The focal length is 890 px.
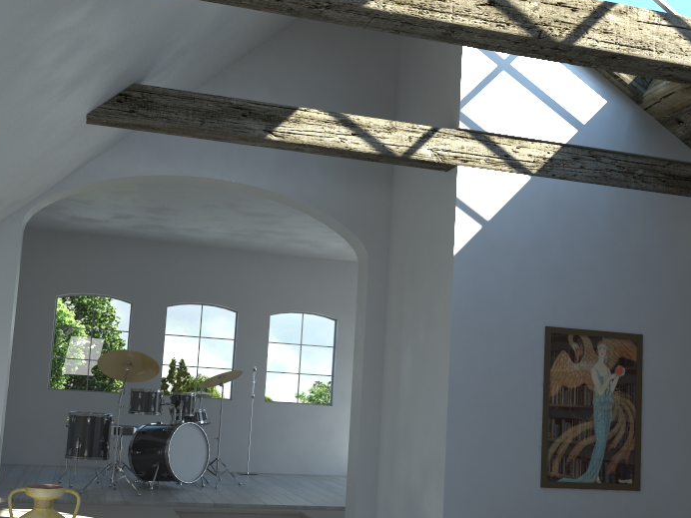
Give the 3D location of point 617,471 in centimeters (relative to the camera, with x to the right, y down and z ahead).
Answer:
(181, 141, 586)

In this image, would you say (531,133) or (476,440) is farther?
(531,133)

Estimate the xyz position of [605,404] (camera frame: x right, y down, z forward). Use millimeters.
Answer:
(1733, 973, 5905)

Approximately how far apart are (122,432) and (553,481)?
5466mm

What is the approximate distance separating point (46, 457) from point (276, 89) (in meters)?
6.31

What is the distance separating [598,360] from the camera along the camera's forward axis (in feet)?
19.5

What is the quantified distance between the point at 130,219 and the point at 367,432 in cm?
469

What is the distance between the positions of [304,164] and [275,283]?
17.2 ft

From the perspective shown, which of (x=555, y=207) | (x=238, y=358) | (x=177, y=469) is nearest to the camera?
(x=555, y=207)

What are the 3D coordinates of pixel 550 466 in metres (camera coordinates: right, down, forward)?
(1.33, 1.35, 5.73)

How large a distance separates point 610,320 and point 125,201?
5.29m

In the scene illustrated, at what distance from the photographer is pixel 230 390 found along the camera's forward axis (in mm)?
11700

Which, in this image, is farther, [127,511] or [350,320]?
[350,320]

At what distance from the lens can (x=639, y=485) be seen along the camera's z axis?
589 centimetres

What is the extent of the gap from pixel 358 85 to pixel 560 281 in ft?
7.66

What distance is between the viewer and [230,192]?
854 cm

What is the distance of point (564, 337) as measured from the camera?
5887 millimetres

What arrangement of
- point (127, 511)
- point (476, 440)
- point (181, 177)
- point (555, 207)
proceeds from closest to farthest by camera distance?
point (476, 440) → point (555, 207) → point (181, 177) → point (127, 511)

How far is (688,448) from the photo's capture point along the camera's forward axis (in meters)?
6.05

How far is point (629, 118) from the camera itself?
6267 millimetres

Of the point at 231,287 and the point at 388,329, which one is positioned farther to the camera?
the point at 231,287

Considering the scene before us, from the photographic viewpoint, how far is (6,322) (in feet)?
20.0

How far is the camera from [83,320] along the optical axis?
1129cm
